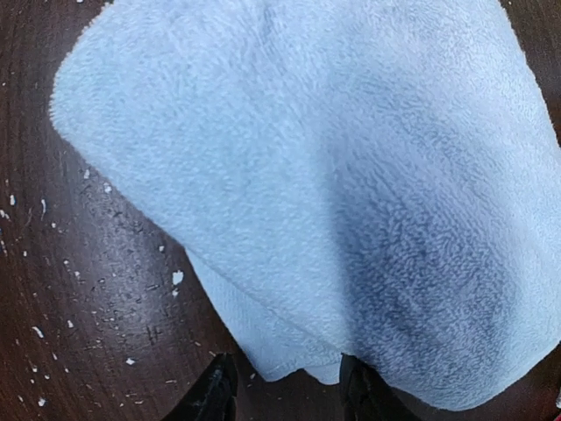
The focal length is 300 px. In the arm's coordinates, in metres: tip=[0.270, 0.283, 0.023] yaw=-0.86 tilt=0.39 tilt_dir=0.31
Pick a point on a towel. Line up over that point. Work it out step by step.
Towel: at (347, 160)
Going straight down, the gripper lands at: (287, 359)
Offset right in the picture ≈ 0.015 m
Offset up in the picture ≈ 0.069 m
Picture right, in the arm's axes = (cos(yaw), sin(yaw)) = (cos(-0.86), sin(-0.86)) = (0.652, -0.758)
Picture up, in the arm's axes = (-sin(yaw), cos(yaw)) = (0.758, 0.652)
Move = offset right × picture right + offset up × picture up = 0.015 × (0.652, -0.758) + 0.069 × (0.758, 0.652) = (0.062, 0.034) m
New position = tip + move = (0.270, 0.283) + (0.062, 0.034) = (0.332, 0.317) m
Length of the move = √(0.062² + 0.034²) = 0.071 m
Already lined up (within 0.02 m)? 0.071 ≥ 0.02, so no
